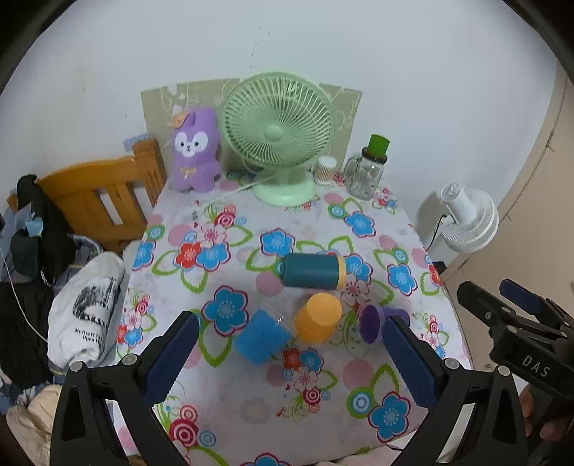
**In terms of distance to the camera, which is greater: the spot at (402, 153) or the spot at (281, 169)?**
The spot at (402, 153).

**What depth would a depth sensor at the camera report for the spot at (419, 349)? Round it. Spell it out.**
Three inches.

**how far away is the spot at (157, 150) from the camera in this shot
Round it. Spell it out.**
Twenty inches.

